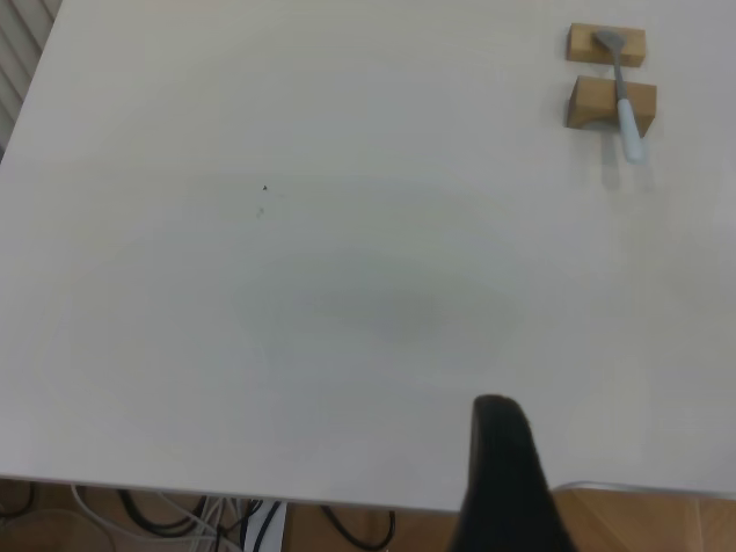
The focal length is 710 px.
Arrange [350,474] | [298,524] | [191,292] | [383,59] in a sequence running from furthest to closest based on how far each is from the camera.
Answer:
[298,524]
[383,59]
[191,292]
[350,474]

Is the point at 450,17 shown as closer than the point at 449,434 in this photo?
No

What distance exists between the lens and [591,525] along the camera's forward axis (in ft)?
4.611

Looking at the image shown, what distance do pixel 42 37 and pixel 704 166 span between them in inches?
24.59

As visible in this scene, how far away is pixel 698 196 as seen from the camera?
0.563m

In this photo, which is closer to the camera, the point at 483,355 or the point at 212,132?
the point at 483,355

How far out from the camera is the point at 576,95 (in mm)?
586

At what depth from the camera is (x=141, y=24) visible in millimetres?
673

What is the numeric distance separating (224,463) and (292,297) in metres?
0.129

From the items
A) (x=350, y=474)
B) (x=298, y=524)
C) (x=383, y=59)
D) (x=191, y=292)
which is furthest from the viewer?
(x=298, y=524)

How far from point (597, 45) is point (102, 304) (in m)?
0.469

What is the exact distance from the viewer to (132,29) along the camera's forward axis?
671 millimetres

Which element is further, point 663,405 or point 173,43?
point 173,43

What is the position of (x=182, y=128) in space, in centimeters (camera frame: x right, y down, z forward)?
(-15.8, -12.7, 61.4)

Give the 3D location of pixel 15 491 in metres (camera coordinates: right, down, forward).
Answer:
(-0.786, 0.481, 1.604)

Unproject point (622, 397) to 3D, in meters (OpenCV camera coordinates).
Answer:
(0.175, 0.084, 0.489)

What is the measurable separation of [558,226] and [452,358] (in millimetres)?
140

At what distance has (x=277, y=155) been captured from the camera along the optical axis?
23.49 inches

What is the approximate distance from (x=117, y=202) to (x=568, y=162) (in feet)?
1.206

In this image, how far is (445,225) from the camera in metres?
0.559

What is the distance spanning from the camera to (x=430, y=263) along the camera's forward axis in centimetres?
54.3

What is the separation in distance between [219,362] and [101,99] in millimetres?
279

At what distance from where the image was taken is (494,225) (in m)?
0.558
